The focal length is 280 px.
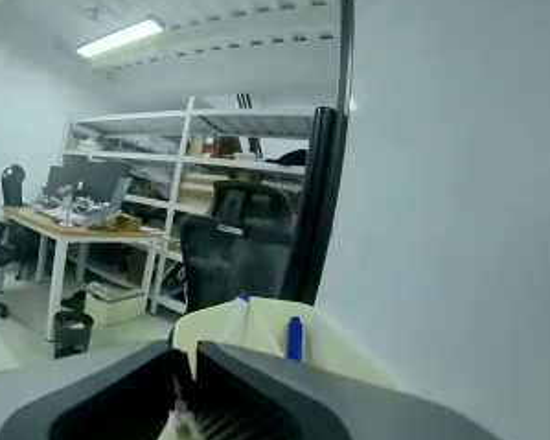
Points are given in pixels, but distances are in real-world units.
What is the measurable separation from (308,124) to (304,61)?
0.894m

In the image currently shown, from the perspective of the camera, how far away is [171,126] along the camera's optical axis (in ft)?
8.564

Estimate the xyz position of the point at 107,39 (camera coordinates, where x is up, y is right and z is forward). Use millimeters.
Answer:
(1661, -1402, 1903)

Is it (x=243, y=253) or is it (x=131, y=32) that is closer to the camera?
(x=243, y=253)

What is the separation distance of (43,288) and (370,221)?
268.6cm

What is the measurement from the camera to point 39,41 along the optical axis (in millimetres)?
1971

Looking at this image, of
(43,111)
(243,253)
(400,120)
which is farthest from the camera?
(43,111)

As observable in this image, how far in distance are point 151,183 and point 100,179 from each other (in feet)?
6.052

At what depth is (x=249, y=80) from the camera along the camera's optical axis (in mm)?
2735

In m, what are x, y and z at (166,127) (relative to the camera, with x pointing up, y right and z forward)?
(0.983, -1.102, 2.672)

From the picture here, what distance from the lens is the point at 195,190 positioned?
2.134 meters

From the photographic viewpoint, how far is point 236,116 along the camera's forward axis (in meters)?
2.167

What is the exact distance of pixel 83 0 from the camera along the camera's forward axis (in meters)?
1.754

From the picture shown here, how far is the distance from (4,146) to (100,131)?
4.317 feet

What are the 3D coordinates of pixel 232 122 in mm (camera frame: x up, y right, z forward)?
(842, -337, 2310)

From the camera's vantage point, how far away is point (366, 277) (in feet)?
0.627

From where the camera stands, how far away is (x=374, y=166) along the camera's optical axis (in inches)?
8.04

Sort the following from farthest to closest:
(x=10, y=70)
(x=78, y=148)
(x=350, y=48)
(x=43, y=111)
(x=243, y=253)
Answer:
(x=78, y=148) > (x=43, y=111) > (x=10, y=70) > (x=243, y=253) > (x=350, y=48)

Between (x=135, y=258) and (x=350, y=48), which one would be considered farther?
(x=135, y=258)

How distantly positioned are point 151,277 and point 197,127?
147.9 cm

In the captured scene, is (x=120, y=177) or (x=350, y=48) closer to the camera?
(x=350, y=48)

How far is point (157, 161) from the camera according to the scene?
231.0 cm

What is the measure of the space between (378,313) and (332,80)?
2.829 metres
